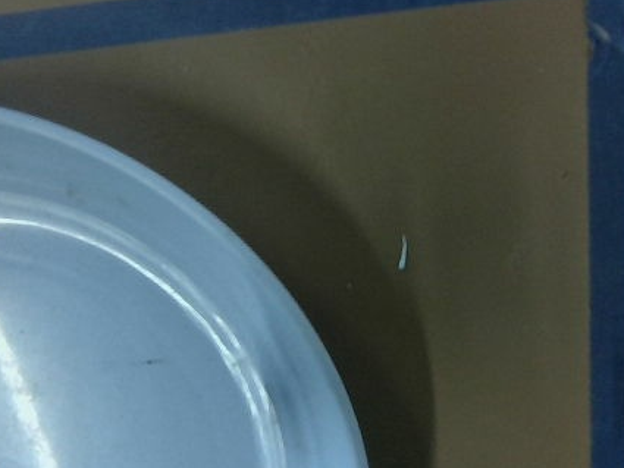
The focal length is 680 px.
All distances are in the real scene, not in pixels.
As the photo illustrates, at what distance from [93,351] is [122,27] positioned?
3.07 inches

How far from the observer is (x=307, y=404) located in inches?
6.40

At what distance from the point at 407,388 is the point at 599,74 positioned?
0.086 meters

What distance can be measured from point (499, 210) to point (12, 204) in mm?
115

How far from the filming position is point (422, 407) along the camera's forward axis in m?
0.172

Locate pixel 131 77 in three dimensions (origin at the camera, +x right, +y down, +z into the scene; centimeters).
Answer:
(-4.2, -3.6, 16.0)

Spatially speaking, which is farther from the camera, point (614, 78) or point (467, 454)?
point (467, 454)

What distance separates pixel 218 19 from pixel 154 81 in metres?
0.020

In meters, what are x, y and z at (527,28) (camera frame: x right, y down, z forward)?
(0.048, -0.045, 0.153)

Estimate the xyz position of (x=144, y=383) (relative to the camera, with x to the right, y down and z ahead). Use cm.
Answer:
(-4.2, 3.8, 17.0)

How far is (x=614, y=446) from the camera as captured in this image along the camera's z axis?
17.1cm

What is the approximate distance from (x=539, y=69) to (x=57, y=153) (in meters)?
0.109

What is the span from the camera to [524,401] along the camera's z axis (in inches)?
6.69

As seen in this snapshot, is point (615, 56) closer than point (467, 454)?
Yes

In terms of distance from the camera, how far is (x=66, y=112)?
0.163 metres

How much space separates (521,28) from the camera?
153 mm

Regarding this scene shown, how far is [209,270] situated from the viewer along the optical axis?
159 millimetres

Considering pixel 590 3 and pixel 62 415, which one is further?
pixel 62 415

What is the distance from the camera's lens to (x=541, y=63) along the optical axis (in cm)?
15.4

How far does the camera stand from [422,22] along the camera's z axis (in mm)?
154

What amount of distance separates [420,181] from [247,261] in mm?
45
